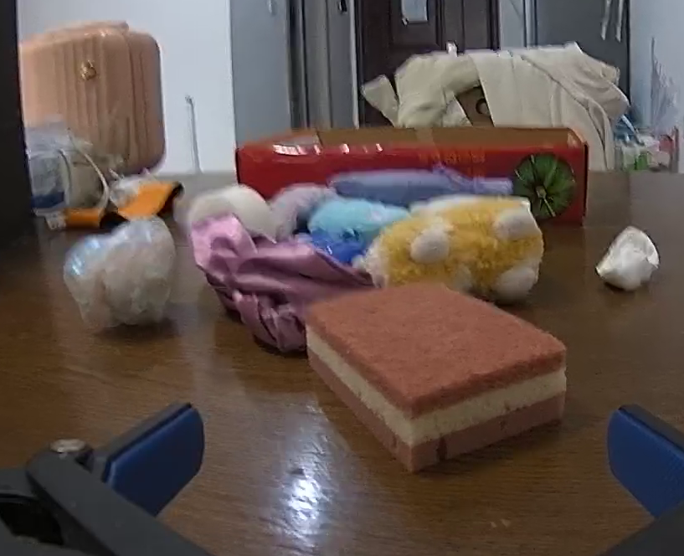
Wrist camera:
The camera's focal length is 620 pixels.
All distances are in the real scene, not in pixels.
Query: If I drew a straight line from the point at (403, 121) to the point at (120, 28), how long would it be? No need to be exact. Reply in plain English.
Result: I'd say 0.70 meters.
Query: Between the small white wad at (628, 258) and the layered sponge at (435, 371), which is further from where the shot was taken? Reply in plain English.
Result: The small white wad, by depth.
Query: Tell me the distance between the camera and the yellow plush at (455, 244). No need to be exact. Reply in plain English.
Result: The yellow plush at (455, 244) sits about 0.32 meters away.
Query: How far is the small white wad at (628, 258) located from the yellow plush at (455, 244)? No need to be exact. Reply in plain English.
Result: About 0.12 meters, straight-line.
